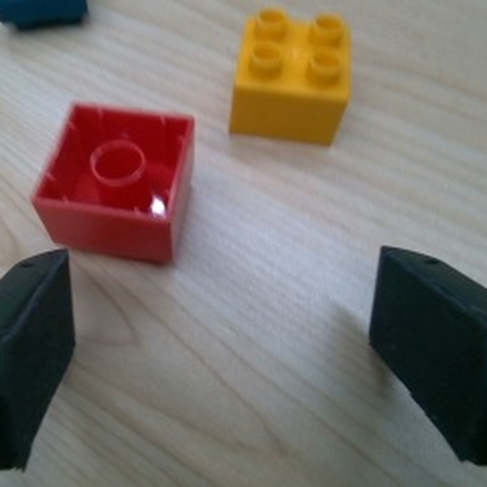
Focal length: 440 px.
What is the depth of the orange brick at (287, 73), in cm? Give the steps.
Real span: about 3.1 cm
Endpoints: (235, 67), (350, 82)
Span in pixels = sqrt((350 - 235)^2 + (82 - 67)^2) = 116 px
Distance from the camera = focal length * real span / span in pixels = 440 * 3.1 / 116 = 11.8 cm
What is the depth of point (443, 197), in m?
0.125
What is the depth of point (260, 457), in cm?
9.2
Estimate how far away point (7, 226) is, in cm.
12.1
